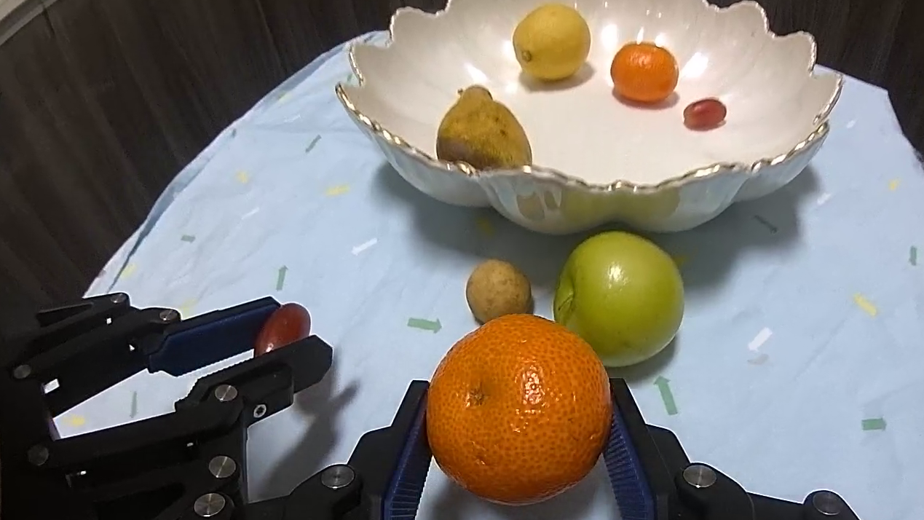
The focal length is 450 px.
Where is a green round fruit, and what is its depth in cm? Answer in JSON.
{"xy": [620, 288], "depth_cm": 14.0}
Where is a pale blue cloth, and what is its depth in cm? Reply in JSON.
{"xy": [851, 262], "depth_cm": 17.9}
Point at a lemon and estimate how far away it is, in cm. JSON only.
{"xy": [552, 38], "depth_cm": 26.6}
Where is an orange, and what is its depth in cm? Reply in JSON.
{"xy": [519, 397], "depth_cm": 9.2}
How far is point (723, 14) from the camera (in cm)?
26.7
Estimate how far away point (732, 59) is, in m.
0.26
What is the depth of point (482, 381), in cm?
9.7
